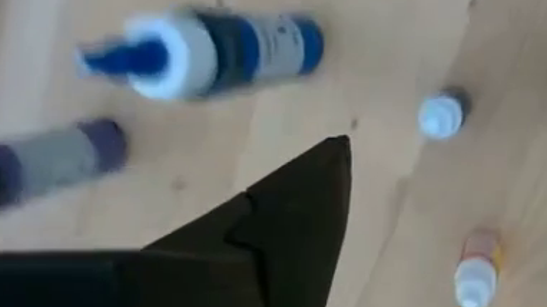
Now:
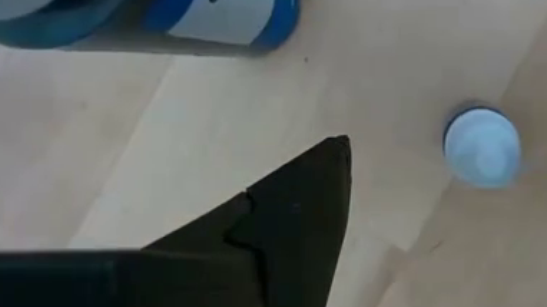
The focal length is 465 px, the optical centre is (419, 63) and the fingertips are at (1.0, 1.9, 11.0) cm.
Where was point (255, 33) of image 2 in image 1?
[297, 69]
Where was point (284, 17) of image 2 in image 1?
[313, 54]
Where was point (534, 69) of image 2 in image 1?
[466, 57]
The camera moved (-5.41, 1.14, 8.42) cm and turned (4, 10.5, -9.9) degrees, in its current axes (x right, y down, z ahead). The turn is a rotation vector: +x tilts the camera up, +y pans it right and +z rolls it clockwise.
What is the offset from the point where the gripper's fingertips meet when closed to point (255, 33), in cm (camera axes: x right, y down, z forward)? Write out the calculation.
Match in image 1: (297, 69)
Lens distortion: small
With the camera's turn undone = (297, 69) rotated by (-4, -10.5, 9.9) degrees = (198, 73)
Parallax in x = 198 - 255 = -57 px
Pixels from centre = 198 - 419 = -221 px
Depth = (focal length * move right - pixels from centre * move ahead) / parallax = (465 * (-5.41) - (-221) * 8.42) / (-57) = (-2515.65 - (-1860.82)) / (-57) = -654.83 / (-57) = 11.5 cm
Right of the camera = (x - centre x) * depth / focal length = (255 - 419) * 11.5 / 465 = -4.1 cm
Down from the camera = (y - centre y) * depth / focal length = (33 - 63) * 11.5 / 465 = -0.7 cm
Offset = (right, down, depth) - fingertips = (-4.1, -0.7, 11.5) - (1.0, 1.9, 11.0) = (-5.1, -2.6, 0.5) cm
If I closed now, would that point be between the fingertips? no
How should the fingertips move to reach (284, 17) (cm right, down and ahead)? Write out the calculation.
Match in image 1: (313, 54)
Lens distortion: small
With the camera's turn undone = (313, 54) rotated by (-4, -10.5, 9.9) degrees = (219, 60)
Parallax in x = 219 - 284 = -65 px
Pixels from centre = 219 - 419 = -200 px
Depth = (focal length * move right - pixels from centre * move ahead) / parallax = (465 * (-5.41) - (-200) * 8.42) / (-65) = (-2515.65 - (-1684)) / (-65) = -831.65 / (-65) = 12.8 cm
Right of the camera = (x - centre x) * depth / focal length = (284 - 419) * 12.8 / 465 = -3.7 cm
Down from the camera = (y - centre y) * depth / focal length = (17 - 63) * 12.8 / 465 = -1.3 cm
Offset = (right, down, depth) - fingertips = (-3.7, -1.3, 12.8) - (1.0, 1.9, 11.0) = (-4.7, -3.2, 1.8) cm
If I closed now, would that point be between the fingertips? no
